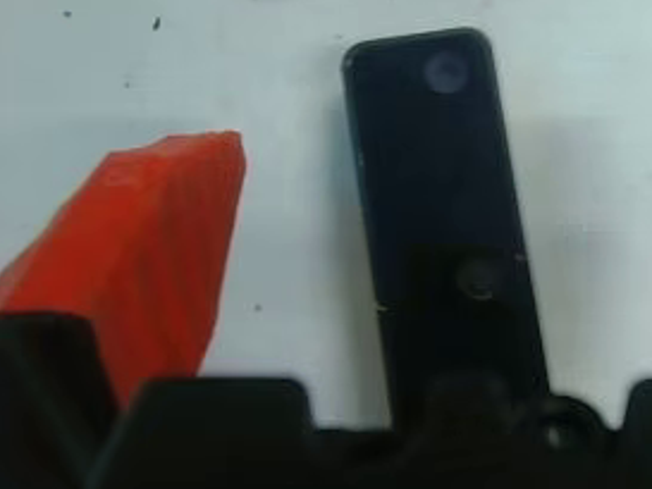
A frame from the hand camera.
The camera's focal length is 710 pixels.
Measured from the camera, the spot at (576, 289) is 13.1cm away.
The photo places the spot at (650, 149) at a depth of 13.0cm.
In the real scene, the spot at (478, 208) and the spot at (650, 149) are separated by 3.8cm, point to point.
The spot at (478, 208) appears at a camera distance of 12.6cm.
